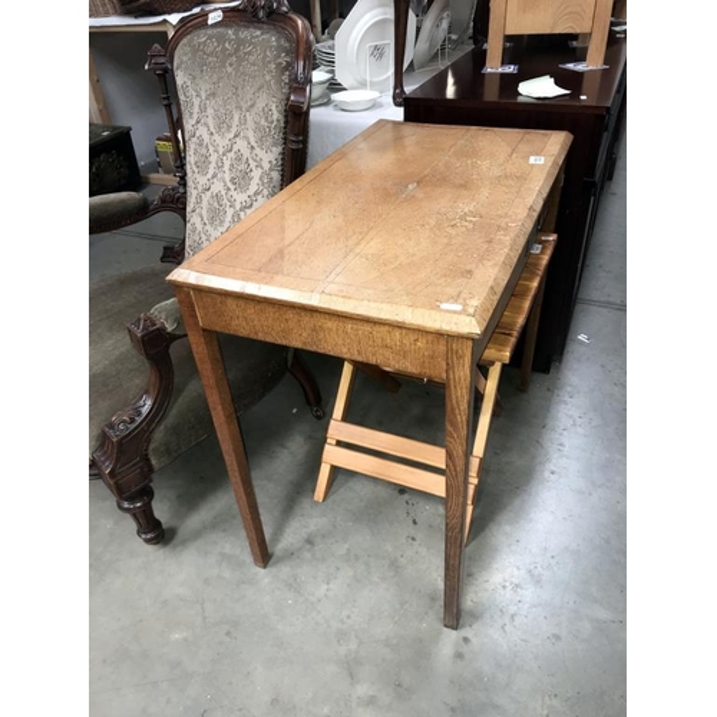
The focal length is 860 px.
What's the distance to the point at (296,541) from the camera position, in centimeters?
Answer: 216.1 cm
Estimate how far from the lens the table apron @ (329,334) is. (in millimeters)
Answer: 1525 mm
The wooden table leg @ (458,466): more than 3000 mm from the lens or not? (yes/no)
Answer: No
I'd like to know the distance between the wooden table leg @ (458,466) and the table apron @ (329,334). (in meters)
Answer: 0.345 m
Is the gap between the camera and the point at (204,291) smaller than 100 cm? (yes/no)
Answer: No
